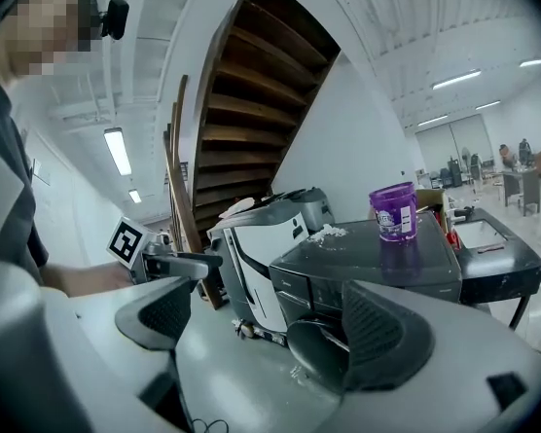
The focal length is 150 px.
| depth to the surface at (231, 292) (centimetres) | 109 |
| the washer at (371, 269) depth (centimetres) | 34 |
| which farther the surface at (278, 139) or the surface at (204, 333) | surface at (278, 139) |
